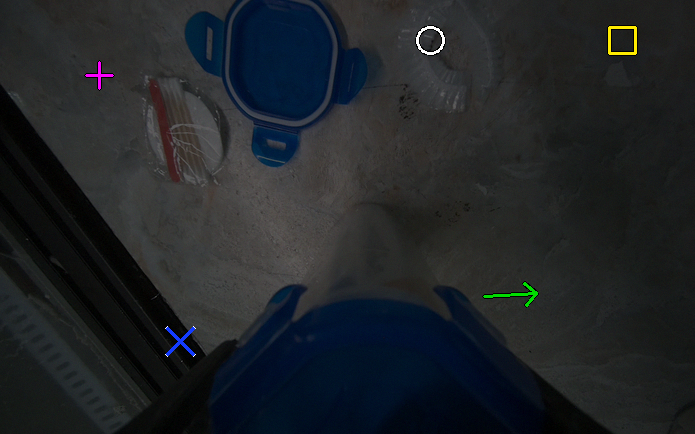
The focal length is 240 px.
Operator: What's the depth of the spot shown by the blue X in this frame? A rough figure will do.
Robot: about 236 mm
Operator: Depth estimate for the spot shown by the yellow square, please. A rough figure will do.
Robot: about 167 mm
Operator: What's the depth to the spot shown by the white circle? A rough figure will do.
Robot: about 168 mm
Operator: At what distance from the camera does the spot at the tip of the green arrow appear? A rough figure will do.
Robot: about 214 mm
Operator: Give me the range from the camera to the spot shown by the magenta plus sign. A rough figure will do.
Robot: about 184 mm
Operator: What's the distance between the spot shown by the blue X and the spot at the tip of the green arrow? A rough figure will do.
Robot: about 332 mm
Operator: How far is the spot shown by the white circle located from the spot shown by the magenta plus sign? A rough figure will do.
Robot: about 246 mm
